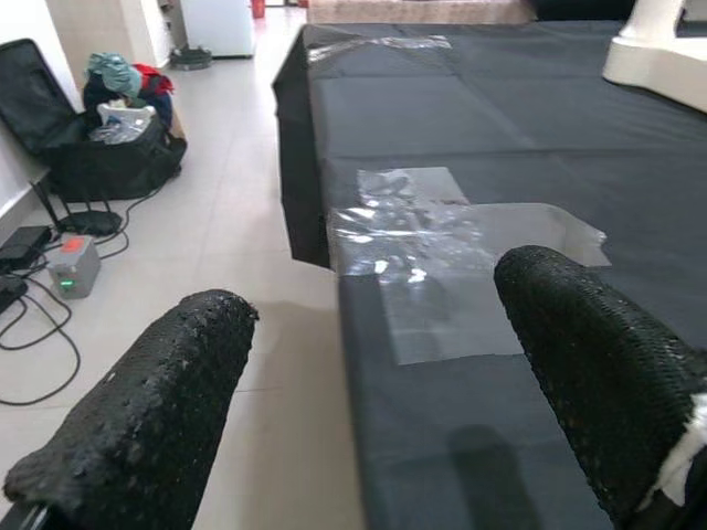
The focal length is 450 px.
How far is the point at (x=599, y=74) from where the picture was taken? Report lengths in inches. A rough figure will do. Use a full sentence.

From the lens, the point at (x=599, y=74) is about 19 inches away.

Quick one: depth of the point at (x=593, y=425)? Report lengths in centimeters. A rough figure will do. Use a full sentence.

The estimated depth of the point at (x=593, y=425) from the camera is 7 centimeters.

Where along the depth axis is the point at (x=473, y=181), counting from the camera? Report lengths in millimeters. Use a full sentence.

Measured from the camera, the point at (x=473, y=181) is 263 millimeters away.

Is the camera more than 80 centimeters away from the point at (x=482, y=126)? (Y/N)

N

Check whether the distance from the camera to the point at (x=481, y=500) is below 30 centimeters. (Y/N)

Y

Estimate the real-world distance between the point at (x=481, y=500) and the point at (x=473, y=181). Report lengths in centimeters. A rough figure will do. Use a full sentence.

The straight-line distance between the point at (x=481, y=500) and the point at (x=473, y=181) is 19 centimeters.

